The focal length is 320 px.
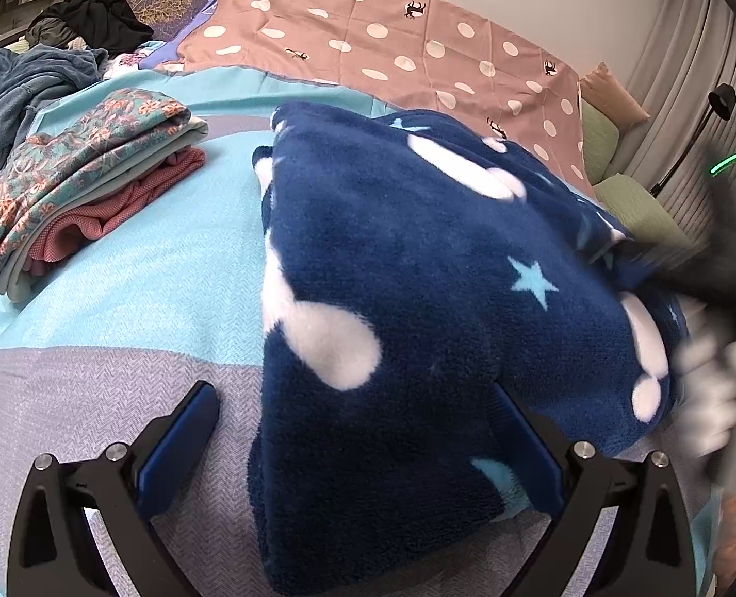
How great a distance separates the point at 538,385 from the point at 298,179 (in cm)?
11.5

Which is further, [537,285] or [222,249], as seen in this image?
[222,249]

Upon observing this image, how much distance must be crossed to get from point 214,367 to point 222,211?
10.6 centimetres

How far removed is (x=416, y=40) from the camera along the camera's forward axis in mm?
771

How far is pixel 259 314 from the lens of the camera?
0.425ft

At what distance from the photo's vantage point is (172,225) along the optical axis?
0.164 metres

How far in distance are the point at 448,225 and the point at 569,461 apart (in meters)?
0.092

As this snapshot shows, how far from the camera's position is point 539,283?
12.0 cm

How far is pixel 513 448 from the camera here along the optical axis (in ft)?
0.267

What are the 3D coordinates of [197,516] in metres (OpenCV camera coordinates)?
(-0.053, 0.070, 0.072)

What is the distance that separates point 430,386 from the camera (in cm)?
8.6

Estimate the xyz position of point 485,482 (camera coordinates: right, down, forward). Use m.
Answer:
(0.036, 0.055, 0.079)

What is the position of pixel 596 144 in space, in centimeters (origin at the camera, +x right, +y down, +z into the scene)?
(103.6, -67.9, 101.9)

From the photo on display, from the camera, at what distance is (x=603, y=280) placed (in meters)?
0.152

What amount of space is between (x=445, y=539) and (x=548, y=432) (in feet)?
0.139

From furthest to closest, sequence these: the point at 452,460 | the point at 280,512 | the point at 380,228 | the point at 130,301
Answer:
the point at 130,301
the point at 380,228
the point at 452,460
the point at 280,512

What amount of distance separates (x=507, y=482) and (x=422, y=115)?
279 millimetres

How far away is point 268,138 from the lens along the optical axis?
25.8 centimetres

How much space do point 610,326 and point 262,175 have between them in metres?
0.201

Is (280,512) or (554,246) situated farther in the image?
(554,246)

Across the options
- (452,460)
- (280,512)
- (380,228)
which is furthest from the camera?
(380,228)

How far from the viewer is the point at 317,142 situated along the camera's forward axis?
0.419 ft
